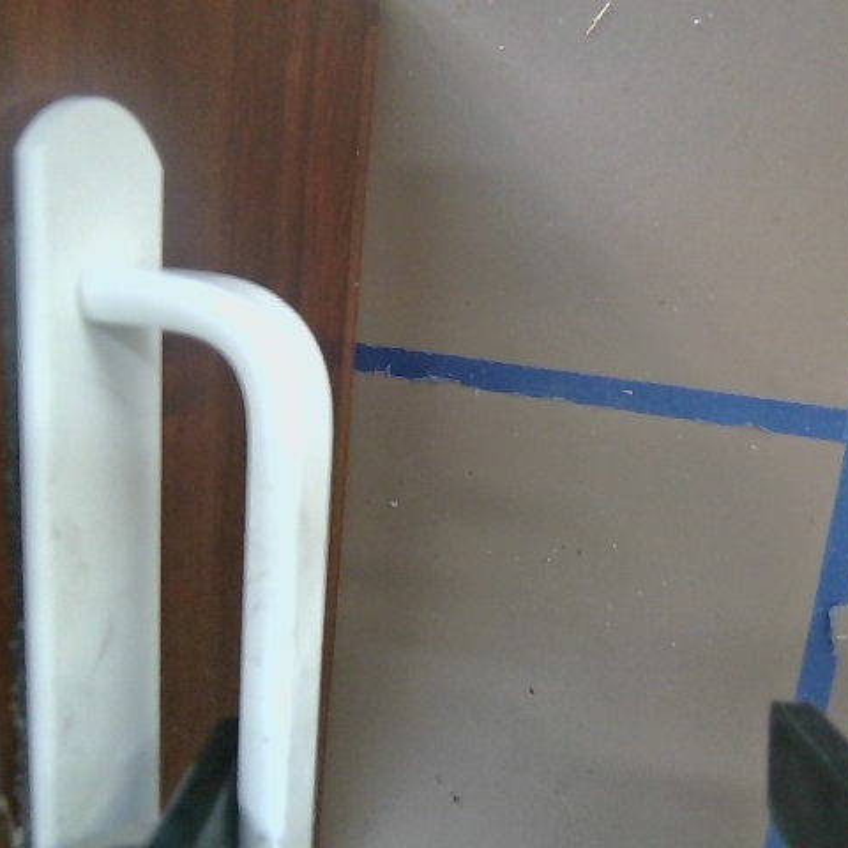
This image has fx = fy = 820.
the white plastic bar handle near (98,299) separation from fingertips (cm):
11
